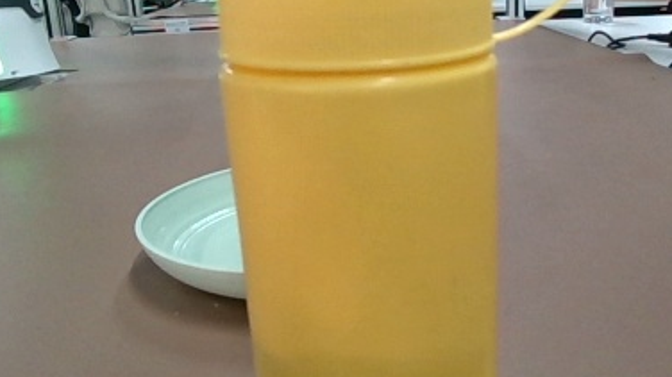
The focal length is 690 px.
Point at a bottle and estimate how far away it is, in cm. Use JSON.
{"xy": [360, 61], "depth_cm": 12.9}
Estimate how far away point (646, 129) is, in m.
0.654
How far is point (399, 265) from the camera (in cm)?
14.3
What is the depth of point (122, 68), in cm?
114.1
